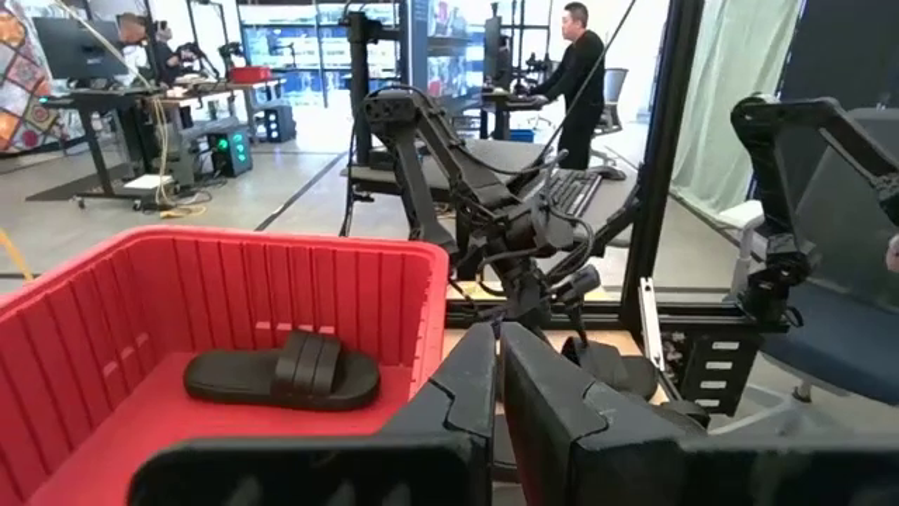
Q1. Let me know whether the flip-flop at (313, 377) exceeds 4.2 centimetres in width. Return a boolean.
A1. true

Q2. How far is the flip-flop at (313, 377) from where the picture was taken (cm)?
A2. approx. 59.9 centimetres

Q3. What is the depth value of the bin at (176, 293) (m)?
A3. approx. 0.651 metres

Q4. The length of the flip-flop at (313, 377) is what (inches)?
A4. approx. 10.3 inches

